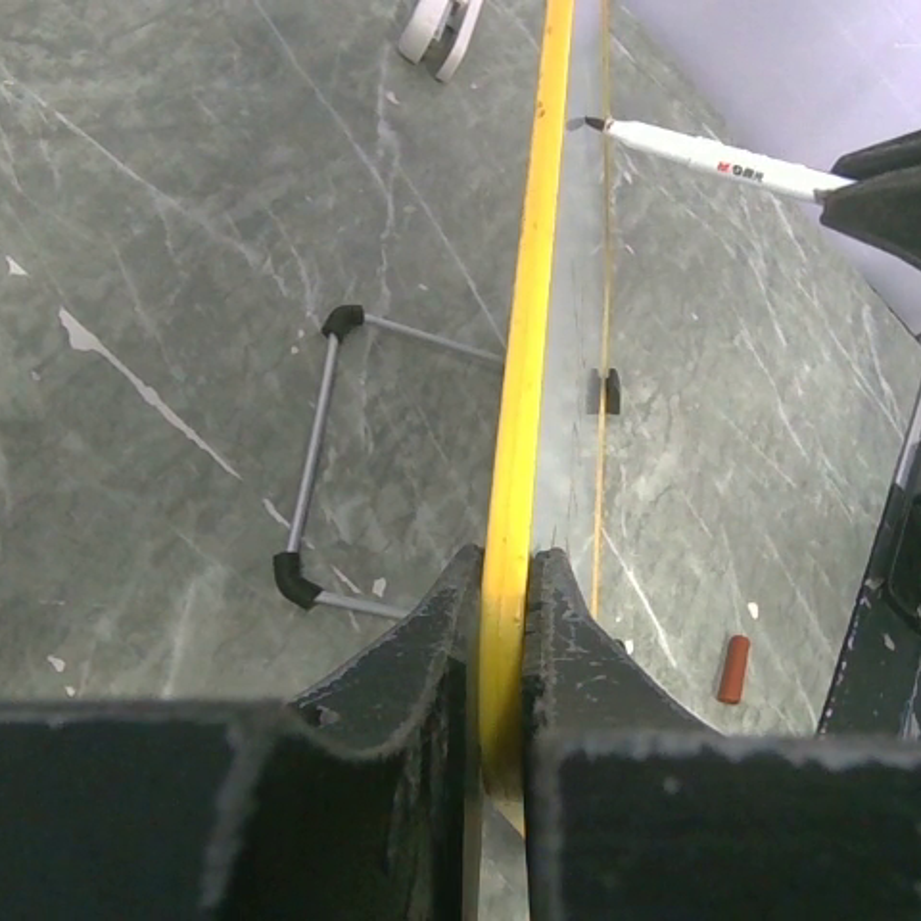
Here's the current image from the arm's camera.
On which side, left or right, of the fingers is the marker at pixel (x=703, y=154)?
Answer:
right
How far away along the pointing direction is the marker at pixel (x=703, y=154) from the gripper fingertips?
Answer:
approximately 15.9 cm
